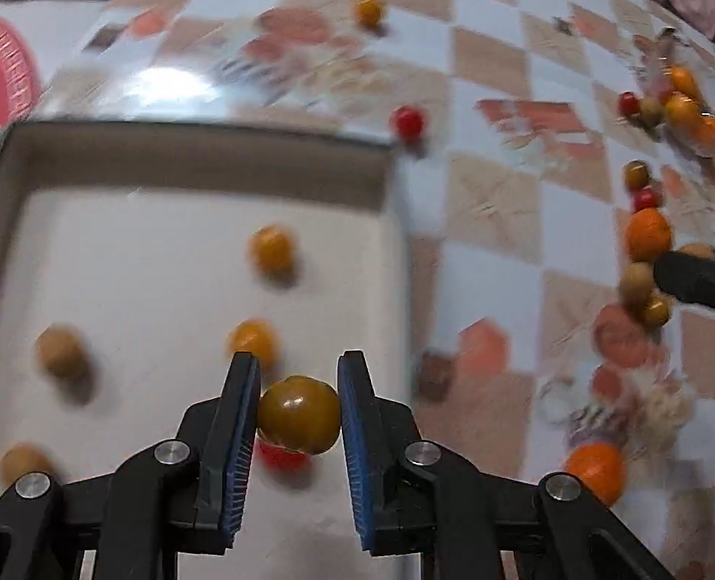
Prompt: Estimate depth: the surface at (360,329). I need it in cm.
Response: 22.0 cm

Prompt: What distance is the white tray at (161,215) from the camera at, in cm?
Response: 21.5 cm

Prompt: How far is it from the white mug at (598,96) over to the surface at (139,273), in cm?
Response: not in frame

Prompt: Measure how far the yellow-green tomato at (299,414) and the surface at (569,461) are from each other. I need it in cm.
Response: 17.1 cm

